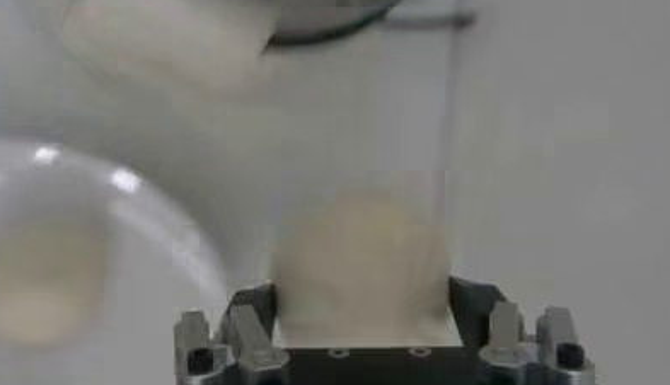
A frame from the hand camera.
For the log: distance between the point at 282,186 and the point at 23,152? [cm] 20 cm
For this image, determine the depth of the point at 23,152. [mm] 361 mm
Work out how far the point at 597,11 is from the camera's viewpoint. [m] 0.68 m
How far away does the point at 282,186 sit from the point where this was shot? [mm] 476 mm
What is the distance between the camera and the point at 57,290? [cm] 38 cm
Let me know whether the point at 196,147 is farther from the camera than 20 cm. yes
